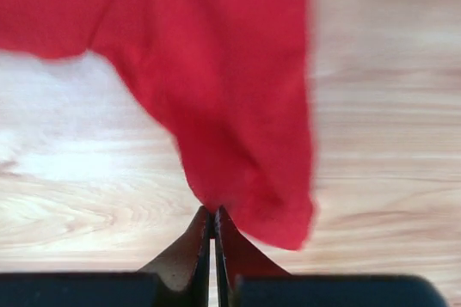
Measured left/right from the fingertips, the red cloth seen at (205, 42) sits 0.004 meters to the left.
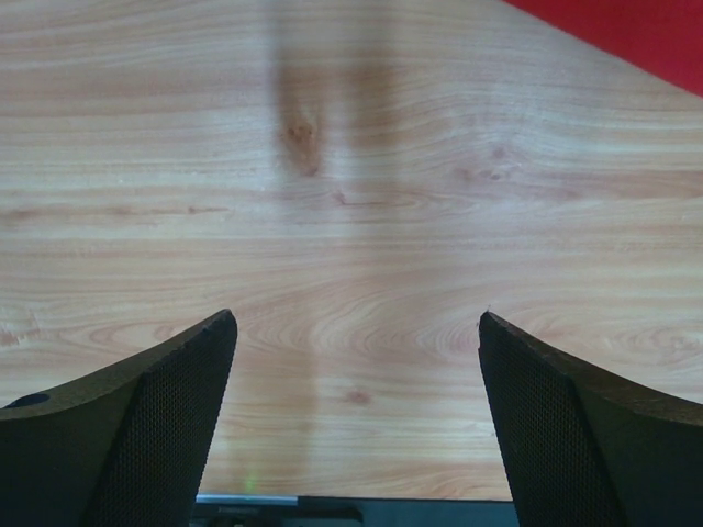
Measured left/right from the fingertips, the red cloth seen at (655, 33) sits 0.120 meters to the right.
